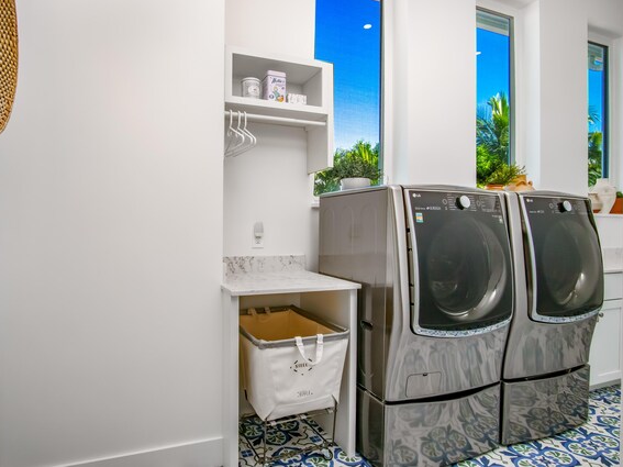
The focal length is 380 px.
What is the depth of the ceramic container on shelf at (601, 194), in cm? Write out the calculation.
Opposite edges: (603, 178), (603, 214)
Real size ≈ 29.2 cm
Apparent size = 214 − 178 = 36 px
Depth = focal length × real size / apparent size = 380 × 29.2 / 36 = 308.2 cm
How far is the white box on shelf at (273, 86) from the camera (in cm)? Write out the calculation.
Opposite edges: (274, 70), (274, 101)
Real size ≈ 15.5 cm
Apparent size = 101 − 70 = 31 px
Depth = focal length × real size / apparent size = 380 × 15.5 / 31 = 190.0 cm
